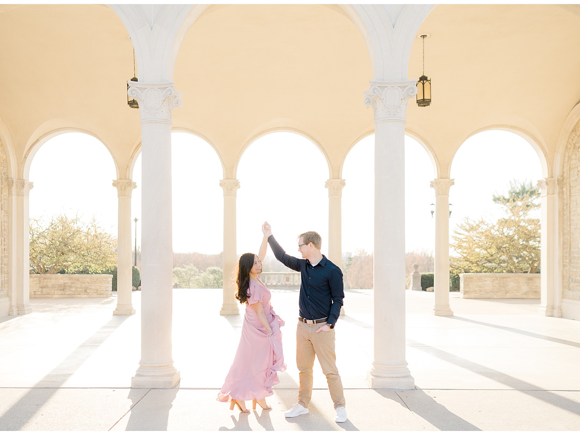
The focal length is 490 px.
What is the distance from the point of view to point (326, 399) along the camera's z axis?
569 cm

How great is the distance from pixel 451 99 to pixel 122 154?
9.11 m

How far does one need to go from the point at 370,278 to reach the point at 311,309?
38.7 m

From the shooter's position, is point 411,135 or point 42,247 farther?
point 42,247

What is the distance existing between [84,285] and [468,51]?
16.2 metres

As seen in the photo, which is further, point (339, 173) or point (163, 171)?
point (339, 173)

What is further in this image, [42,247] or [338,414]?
[42,247]

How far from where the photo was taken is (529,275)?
19.4m

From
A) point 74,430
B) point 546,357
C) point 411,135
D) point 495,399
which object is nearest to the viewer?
point 74,430

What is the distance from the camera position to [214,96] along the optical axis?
12473mm

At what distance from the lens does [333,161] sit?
14.1 metres

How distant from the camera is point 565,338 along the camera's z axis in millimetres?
9902

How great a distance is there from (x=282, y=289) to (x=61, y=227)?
10822mm

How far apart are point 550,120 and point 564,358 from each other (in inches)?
290

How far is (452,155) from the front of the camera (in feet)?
45.9

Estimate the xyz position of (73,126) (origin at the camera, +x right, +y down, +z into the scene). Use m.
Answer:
(-5.97, -2.50, 13.48)

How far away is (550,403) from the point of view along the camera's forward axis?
5.54 metres

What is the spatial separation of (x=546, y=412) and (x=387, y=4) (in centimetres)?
514

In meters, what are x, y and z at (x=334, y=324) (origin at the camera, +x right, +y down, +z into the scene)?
(0.44, 1.07, 4.91)

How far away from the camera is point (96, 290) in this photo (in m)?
19.6

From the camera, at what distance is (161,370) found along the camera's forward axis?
617cm

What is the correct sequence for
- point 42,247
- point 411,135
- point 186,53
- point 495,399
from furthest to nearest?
point 42,247 → point 411,135 → point 186,53 → point 495,399

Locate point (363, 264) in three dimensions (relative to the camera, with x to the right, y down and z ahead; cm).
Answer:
(639, 413, 4270)
